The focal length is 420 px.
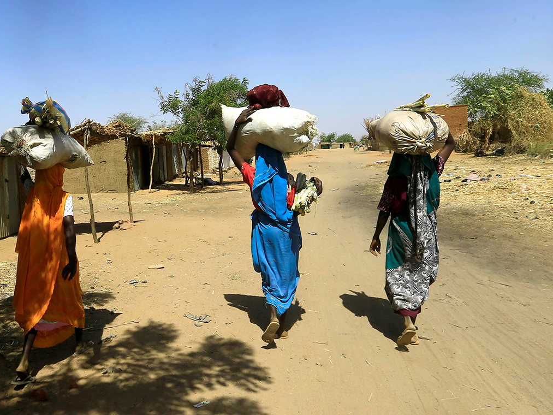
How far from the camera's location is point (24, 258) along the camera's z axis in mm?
3144

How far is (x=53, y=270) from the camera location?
3178 mm

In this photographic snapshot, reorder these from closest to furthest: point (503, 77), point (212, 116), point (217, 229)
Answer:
point (217, 229)
point (212, 116)
point (503, 77)

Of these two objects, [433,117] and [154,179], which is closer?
[433,117]

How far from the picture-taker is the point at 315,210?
11306 mm

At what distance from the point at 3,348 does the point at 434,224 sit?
3.82 m

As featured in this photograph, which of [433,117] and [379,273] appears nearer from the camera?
[433,117]

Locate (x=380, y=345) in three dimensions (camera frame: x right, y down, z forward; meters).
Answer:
(0.92, 1.22, 3.67)

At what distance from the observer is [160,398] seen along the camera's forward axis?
2.85 metres

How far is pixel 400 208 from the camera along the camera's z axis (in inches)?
144

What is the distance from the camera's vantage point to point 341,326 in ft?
13.4

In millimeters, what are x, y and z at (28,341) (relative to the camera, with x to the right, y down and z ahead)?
(-1805, 977, 3063)

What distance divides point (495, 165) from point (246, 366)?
49.4ft

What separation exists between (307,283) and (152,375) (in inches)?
104

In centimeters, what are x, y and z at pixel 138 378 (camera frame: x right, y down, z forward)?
(-103, 127, 311)

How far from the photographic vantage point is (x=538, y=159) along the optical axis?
14.9 metres

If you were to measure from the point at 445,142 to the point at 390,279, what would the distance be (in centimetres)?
131

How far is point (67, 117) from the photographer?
3438mm

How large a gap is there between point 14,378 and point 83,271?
291 cm

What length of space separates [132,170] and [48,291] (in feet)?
52.1

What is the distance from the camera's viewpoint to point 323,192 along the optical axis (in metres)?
14.7

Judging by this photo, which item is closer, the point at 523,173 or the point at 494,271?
the point at 494,271

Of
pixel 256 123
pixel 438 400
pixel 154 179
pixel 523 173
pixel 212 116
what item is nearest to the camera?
pixel 438 400
